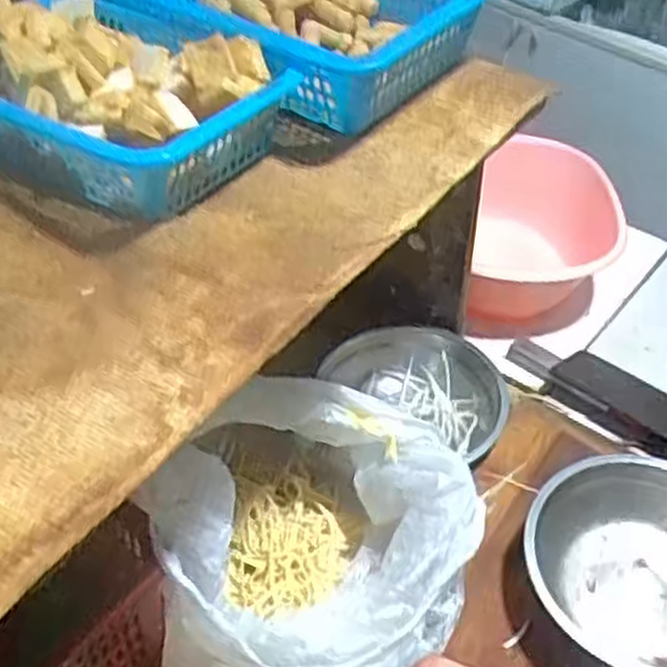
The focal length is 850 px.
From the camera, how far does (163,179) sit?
0.48 m

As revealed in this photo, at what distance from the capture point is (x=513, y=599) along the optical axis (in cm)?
67.1

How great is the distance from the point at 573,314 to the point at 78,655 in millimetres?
585

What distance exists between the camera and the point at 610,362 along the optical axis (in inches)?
35.55

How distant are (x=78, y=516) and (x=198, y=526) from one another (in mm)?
204

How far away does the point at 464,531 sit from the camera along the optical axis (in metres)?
0.61

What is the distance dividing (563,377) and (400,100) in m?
0.37

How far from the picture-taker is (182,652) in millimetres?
611

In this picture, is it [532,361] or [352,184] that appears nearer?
[352,184]

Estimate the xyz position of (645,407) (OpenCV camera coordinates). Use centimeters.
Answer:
(30.5, 7.2, 82.1)

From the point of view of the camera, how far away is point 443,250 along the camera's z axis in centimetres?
79.6

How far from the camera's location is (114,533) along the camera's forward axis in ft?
1.83

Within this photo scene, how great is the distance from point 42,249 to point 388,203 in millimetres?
208

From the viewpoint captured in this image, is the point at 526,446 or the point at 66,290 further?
the point at 526,446

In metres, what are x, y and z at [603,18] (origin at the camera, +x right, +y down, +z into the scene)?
(0.559, -0.650, 1.720)

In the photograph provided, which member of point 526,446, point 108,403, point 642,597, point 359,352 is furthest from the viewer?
point 359,352

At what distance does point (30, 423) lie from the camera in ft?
1.33

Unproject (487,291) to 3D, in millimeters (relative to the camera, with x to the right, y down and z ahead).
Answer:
(162, -44, 887)

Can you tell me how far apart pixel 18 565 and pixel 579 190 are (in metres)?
0.77

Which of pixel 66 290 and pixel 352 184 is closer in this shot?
pixel 66 290

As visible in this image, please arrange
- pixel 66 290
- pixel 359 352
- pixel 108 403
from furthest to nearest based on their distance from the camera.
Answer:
1. pixel 359 352
2. pixel 66 290
3. pixel 108 403

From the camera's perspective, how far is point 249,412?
0.67m

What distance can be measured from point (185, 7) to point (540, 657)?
54.3cm
